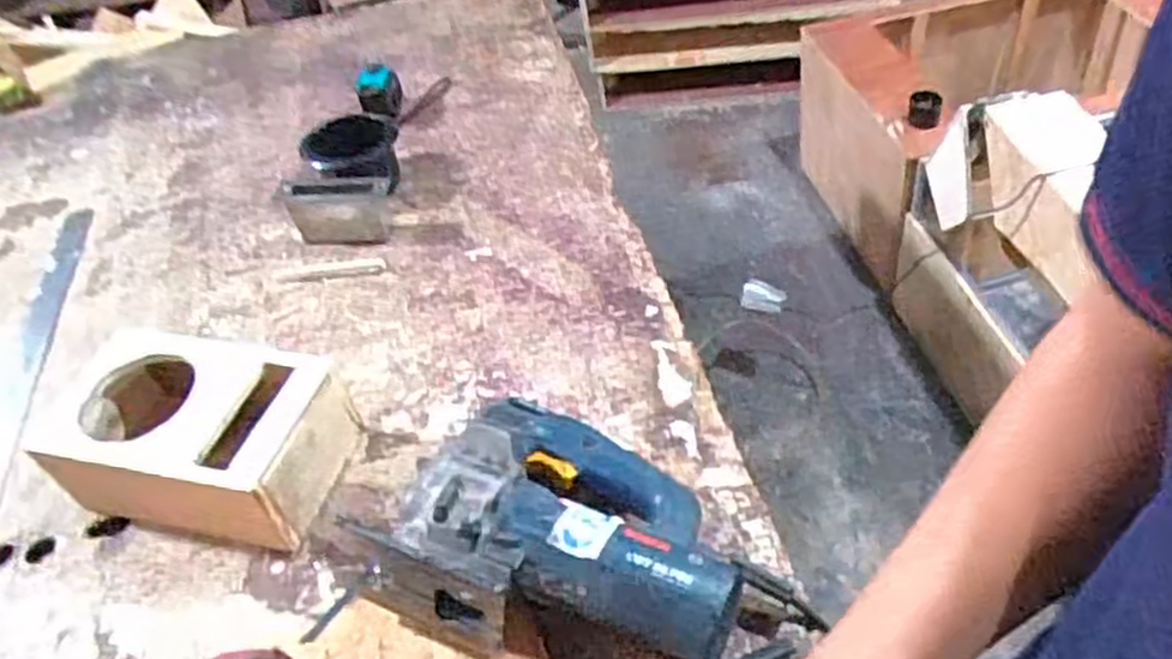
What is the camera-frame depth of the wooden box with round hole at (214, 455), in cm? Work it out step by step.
Edges: (50, 409), (345, 471)
Actual span across the line of sight ≈ 24.4 cm
Span in pixels = sqrt((345 - 50)^2 + (471 - 409)^2) = 301 px
Focal length ≈ 890 px
Depth = focal length * actual span / span in pixels = 890 * 24.4 / 301 = 72.1 cm
